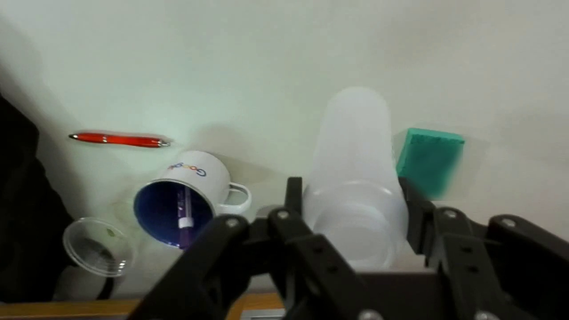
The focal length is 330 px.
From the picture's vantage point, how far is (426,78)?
36.4cm

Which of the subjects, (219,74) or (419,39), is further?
(219,74)

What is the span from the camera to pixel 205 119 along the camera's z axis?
16.23 inches

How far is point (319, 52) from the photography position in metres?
0.362

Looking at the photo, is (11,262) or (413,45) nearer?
(413,45)

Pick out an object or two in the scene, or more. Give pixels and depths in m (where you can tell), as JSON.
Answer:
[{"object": "squeeze bottle", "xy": [355, 134], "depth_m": 0.195}, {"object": "purple marker", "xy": [185, 218], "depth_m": 0.394}, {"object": "green sponge", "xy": [429, 162], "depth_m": 0.396}, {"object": "see-through cup", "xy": [98, 246]}, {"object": "slim red pen", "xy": [122, 140], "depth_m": 0.423}, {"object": "mug", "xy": [206, 180], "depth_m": 0.385}]

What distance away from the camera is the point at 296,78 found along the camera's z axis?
0.377m

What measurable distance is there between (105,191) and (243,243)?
1.460 feet

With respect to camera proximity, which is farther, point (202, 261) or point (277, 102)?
point (277, 102)

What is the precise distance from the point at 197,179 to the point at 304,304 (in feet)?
1.016

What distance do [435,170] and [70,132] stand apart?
0.481 metres

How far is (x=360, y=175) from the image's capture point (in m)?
0.153

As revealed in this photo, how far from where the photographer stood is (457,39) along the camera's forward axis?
1.124 ft

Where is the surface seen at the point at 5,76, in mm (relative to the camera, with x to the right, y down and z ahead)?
(-358, -107, 416)

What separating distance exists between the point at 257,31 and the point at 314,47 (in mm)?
64

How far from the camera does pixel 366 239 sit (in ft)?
0.481

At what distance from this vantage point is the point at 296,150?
0.421 m

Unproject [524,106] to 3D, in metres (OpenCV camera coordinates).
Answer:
(0.267, -0.061, 0.367)
